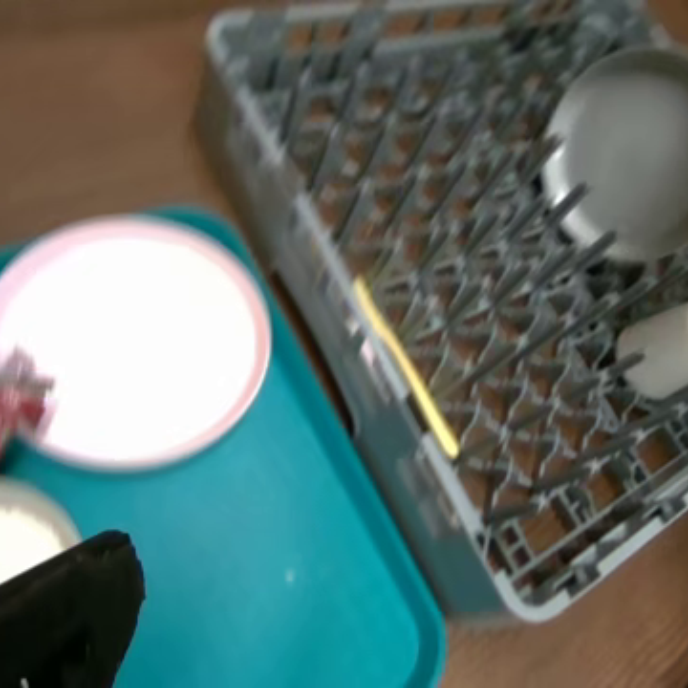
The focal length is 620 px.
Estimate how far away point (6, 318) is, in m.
0.416
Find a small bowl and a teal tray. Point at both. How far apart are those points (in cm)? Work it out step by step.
Small bowl: pixel (645, 123), depth ≈ 55.5 cm
Teal tray: pixel (287, 593), depth ≈ 42.3 cm
Difference in the image plane ≈ 46.9 cm
Depth difference = 55.5 − 42.3 = 13.2 cm
Distance = √(difference in the image plane² + depth difference²) = √(46.9² + 13.2²) = 48.7 cm
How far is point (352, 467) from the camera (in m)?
0.462
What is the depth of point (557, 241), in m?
0.627
